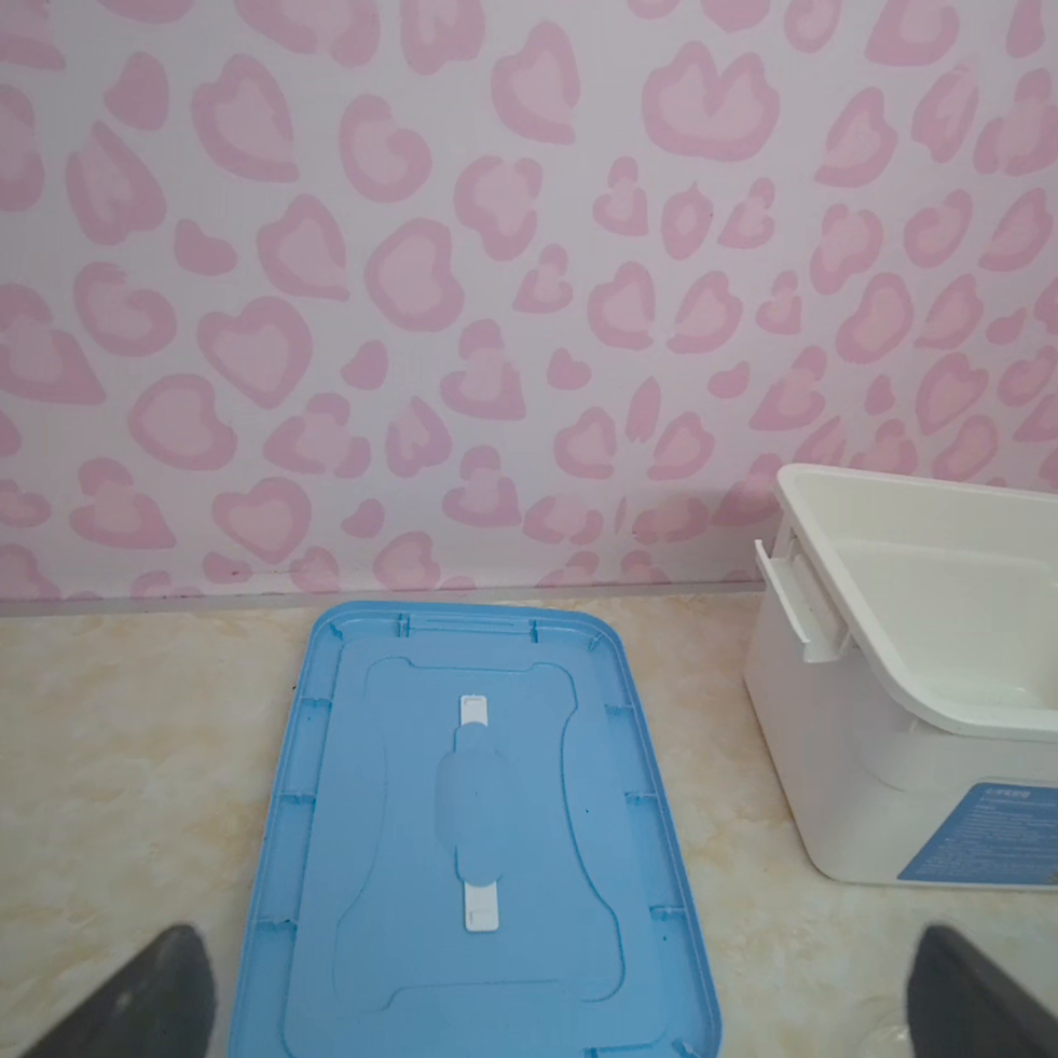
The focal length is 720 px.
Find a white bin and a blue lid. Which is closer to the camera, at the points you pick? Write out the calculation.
White bin: at (1027, 601), depth ≈ 59.8 cm
Blue lid: at (473, 956), depth ≈ 39.2 cm
Comparison: 39.2 < 59.8
Closer to the camera: blue lid
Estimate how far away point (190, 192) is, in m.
0.452
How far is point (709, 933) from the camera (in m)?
0.429
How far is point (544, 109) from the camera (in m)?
0.476
